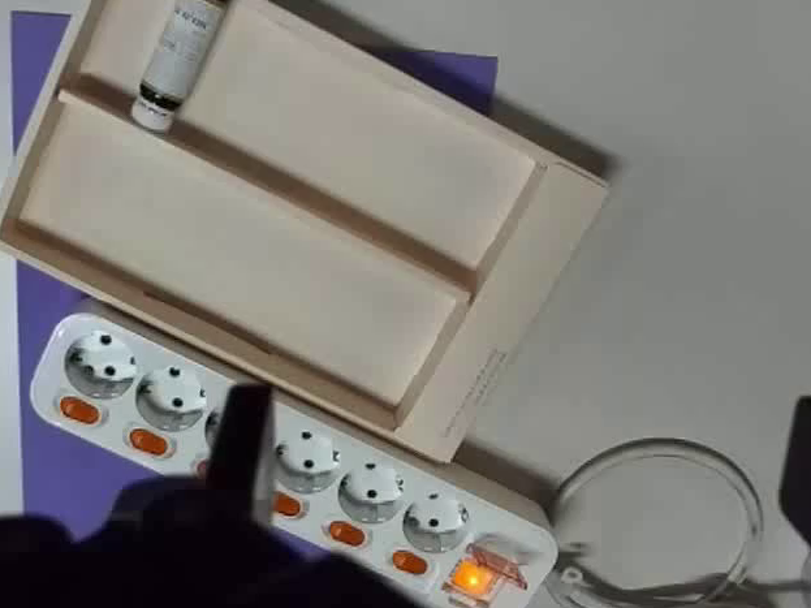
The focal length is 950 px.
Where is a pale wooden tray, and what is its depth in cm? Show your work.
Pixel: (529, 301)
Endpoints: (51, 73), (536, 315)
Size in the image = sqrt((536 - 51)^2 + (315 - 73)^2) = 542 px
Physical size: about 28.8 cm
Depth = focal length * physical size / size in the image = 950 * 28.8 / 542 = 50.5 cm
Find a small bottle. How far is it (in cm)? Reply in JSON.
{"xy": [181, 47], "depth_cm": 48.1}
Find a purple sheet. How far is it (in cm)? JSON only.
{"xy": [77, 483], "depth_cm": 58.7}
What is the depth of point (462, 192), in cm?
52.5
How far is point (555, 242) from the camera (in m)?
0.522
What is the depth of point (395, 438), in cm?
54.7
